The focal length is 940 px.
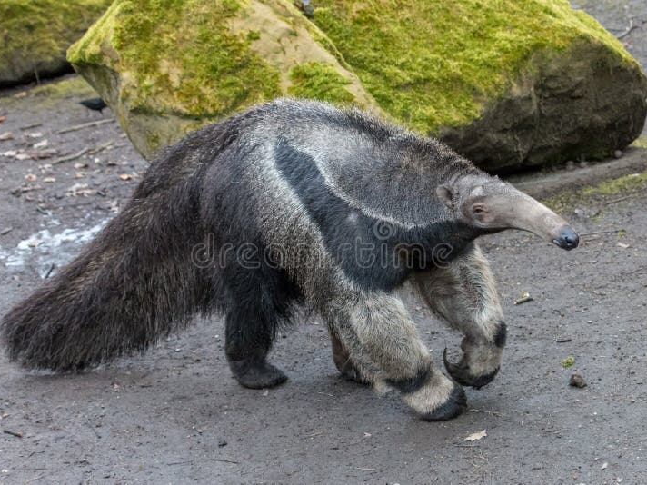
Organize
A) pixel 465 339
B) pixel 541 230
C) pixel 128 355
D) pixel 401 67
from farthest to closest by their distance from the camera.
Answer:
pixel 401 67 > pixel 128 355 > pixel 465 339 > pixel 541 230

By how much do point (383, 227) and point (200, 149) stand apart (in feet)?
5.27

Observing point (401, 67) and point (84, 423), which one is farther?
point (401, 67)

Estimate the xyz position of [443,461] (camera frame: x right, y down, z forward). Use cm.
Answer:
(67, 122, 519)

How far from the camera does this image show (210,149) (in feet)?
20.2

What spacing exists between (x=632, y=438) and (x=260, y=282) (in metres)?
2.43

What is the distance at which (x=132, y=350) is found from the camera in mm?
6788

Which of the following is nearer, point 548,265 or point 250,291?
point 250,291

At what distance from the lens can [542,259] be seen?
7675 mm

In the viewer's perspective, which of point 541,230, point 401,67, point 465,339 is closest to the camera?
point 541,230

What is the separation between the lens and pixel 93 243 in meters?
6.73

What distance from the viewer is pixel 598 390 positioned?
5.67m

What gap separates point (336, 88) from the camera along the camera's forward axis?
7.66 m

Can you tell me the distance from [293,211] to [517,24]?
4.18m

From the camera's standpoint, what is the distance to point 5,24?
514 inches

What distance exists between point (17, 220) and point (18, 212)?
214 mm

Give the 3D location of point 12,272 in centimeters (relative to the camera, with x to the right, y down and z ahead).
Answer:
(-283, 27, 853)

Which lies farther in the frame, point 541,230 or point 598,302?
point 598,302

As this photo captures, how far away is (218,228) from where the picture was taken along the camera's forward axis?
6019 mm

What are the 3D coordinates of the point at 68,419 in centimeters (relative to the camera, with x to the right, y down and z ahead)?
(-167, 116, 614)

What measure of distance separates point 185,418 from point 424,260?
1.95 m

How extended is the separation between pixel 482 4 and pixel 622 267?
3.00m

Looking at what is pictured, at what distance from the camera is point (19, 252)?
29.1 ft
